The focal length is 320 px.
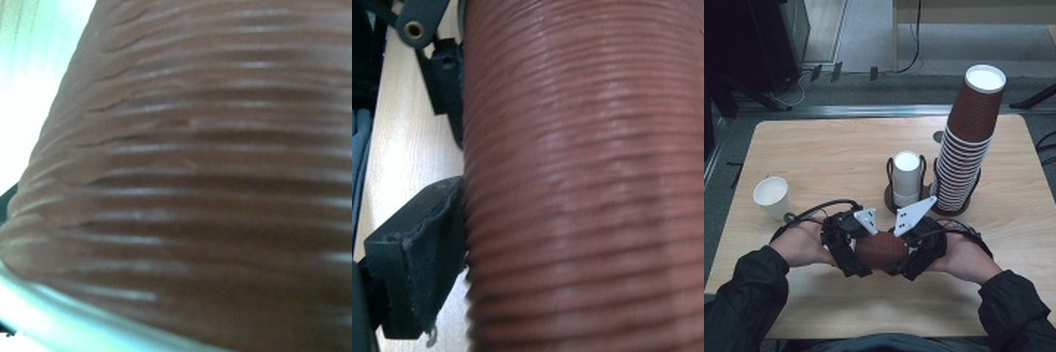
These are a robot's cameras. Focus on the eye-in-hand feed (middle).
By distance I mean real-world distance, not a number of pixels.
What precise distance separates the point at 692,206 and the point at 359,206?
0.211 m

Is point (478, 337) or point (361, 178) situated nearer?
point (478, 337)

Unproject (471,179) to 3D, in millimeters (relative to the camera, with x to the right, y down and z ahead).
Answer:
(-13, 1, 76)

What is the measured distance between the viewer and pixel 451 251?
8.2 cm

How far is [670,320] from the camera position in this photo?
5.3 cm

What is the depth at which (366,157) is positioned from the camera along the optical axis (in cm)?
23.9

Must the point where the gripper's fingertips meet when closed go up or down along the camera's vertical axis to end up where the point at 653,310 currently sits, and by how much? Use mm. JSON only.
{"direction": "down", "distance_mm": 17}

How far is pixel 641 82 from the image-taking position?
0.061m

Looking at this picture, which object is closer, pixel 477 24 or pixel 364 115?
pixel 477 24

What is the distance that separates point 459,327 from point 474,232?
0.115 m

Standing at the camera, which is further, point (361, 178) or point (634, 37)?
point (361, 178)

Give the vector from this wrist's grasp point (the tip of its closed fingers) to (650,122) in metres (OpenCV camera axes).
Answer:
(0.001, -0.017, -0.051)

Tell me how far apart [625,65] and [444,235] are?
0.056m

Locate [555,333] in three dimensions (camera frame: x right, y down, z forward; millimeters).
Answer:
(5, 28, 56)

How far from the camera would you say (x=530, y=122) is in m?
0.064

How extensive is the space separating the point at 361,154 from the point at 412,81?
67 millimetres

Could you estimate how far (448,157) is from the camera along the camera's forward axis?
217mm

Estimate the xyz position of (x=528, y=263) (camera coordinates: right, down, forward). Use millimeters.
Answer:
(0, 16, 60)

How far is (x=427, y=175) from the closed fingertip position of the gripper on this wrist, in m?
0.135

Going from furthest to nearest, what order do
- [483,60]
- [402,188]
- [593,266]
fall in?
[402,188] → [483,60] → [593,266]

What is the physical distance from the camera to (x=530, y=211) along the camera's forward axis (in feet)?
0.202

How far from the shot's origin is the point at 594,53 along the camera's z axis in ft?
0.203

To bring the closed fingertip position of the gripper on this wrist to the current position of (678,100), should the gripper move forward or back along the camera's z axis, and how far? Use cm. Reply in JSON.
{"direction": "back", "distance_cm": 4.7}

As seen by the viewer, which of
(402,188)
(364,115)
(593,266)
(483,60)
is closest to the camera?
(593,266)

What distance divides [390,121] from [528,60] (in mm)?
201

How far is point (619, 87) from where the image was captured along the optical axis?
0.060 m

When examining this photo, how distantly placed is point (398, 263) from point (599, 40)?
0.059 metres
